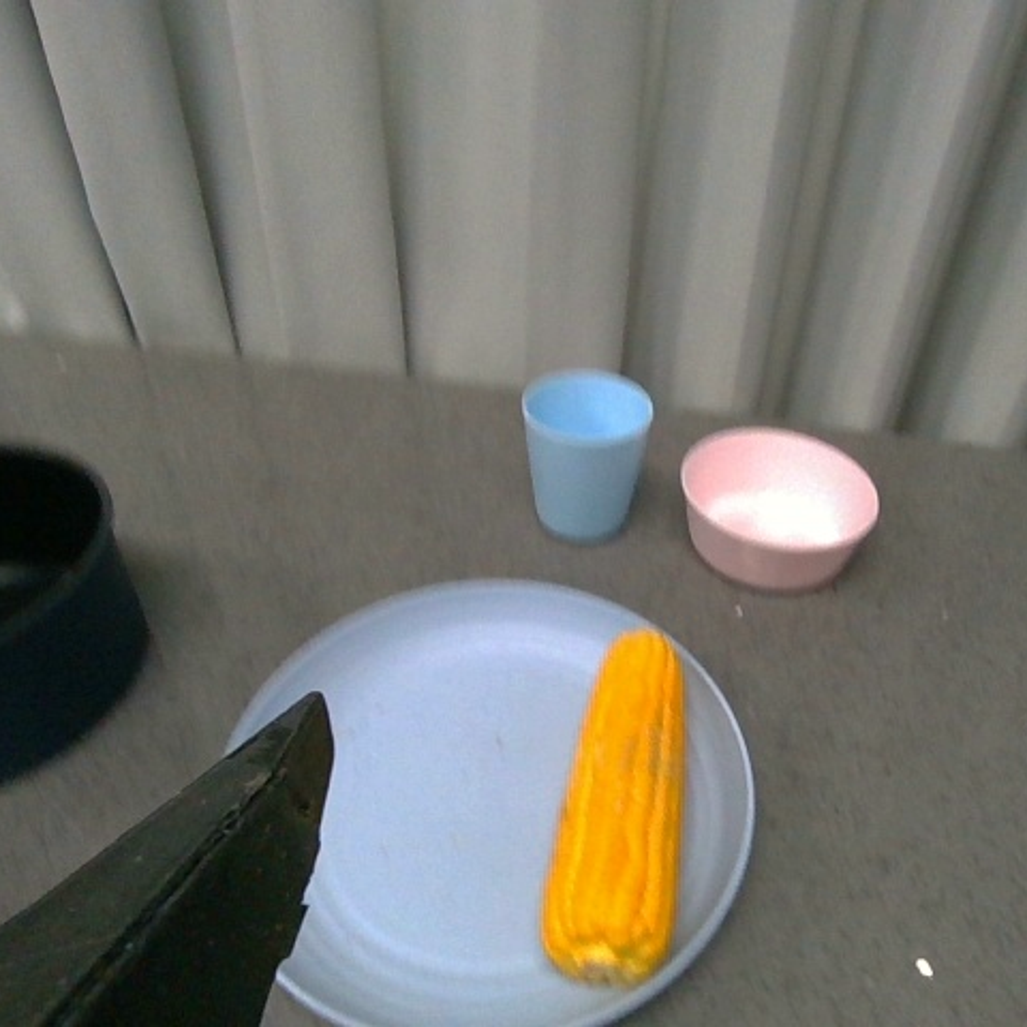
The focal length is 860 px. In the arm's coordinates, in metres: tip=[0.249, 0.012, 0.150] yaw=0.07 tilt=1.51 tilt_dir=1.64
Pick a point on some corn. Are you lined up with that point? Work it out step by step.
Corn: pixel (617, 803)
Going straight down, the gripper lands: below the picture
Offset right in the picture ~ 0.006 m
Offset up in the picture ~ 0.144 m
Picture right, in the arm's axes = (cos(yaw), sin(yaw)) = (cos(0.07), sin(0.07)) = (0.998, 0.070)
Picture up, in the arm's axes = (-sin(yaw), cos(yaw)) = (-0.070, 0.998)
Move = offset right * picture right + offset up * picture up = 0.006 * (0.998, 0.070) + 0.144 * (-0.070, 0.998) = (-0.004, 0.144) m
New position = tip + move = (0.249, 0.012) + (-0.004, 0.144) = (0.245, 0.156) m
Distance to move = sqrt((-0.004)**2 + 0.144**2) = 0.144 m
Lined up (within 0.02 m)? 0.144 >= 0.02, so no
